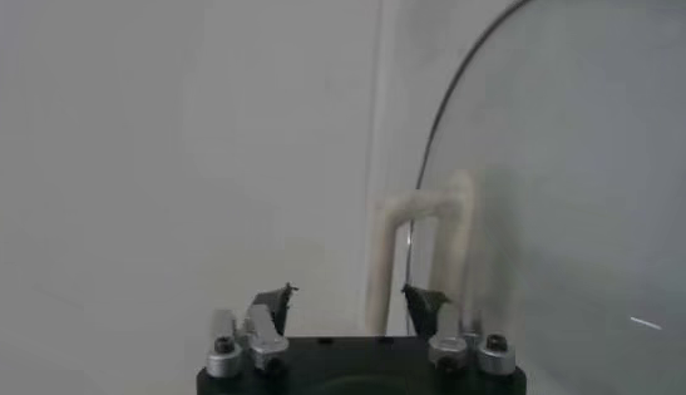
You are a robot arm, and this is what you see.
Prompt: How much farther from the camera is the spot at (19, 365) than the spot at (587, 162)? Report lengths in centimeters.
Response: 35.9 cm.

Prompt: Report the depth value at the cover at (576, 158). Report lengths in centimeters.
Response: 17.8 cm.

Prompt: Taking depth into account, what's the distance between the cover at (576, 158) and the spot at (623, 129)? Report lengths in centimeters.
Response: 2.4 cm.

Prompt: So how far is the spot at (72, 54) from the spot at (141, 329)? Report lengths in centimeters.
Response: 37.5 cm.

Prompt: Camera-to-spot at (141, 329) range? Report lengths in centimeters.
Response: 56.3 cm.

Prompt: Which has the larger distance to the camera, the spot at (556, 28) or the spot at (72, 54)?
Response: The spot at (72, 54).

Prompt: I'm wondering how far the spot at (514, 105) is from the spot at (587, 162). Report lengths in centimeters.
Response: 6.3 cm.

